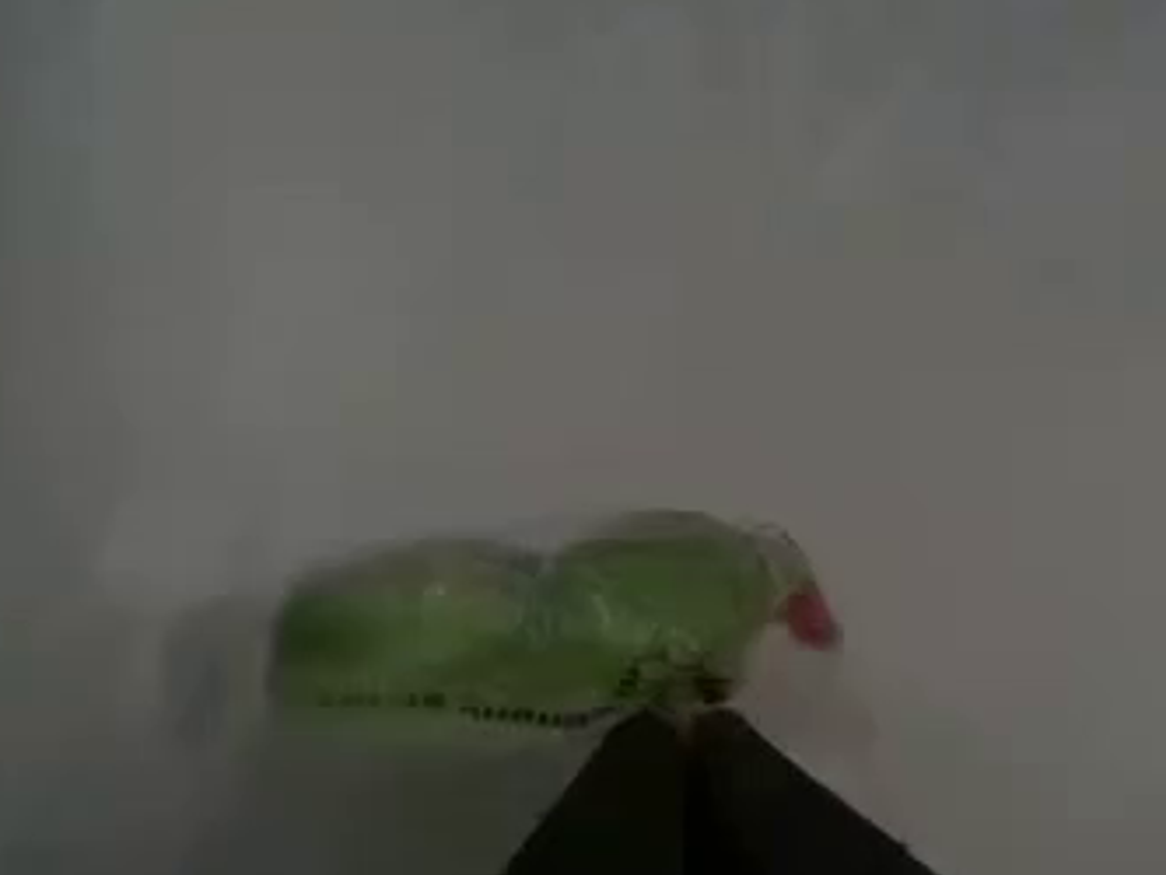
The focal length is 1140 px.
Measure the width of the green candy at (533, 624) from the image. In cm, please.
2.0 cm
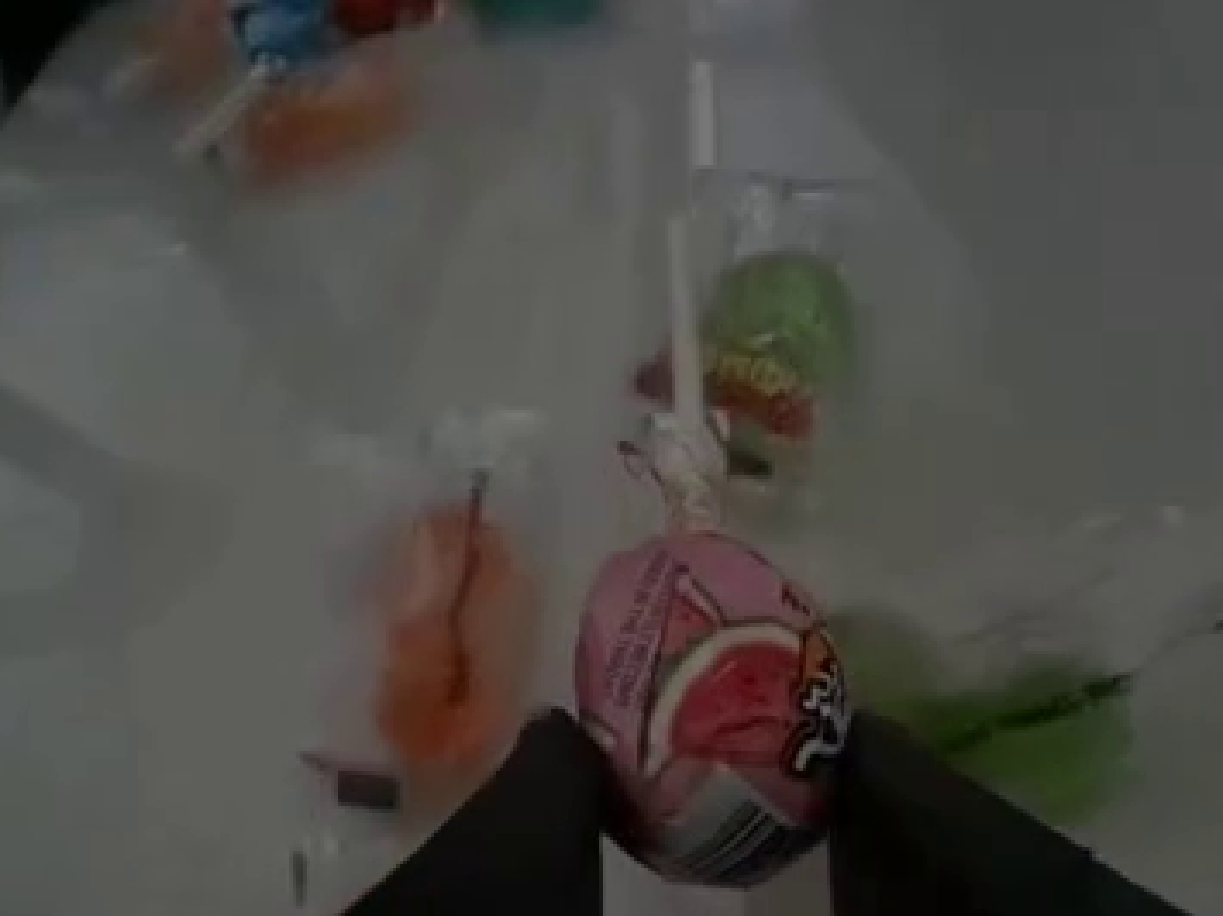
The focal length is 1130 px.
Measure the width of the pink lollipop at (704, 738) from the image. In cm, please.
2.3 cm
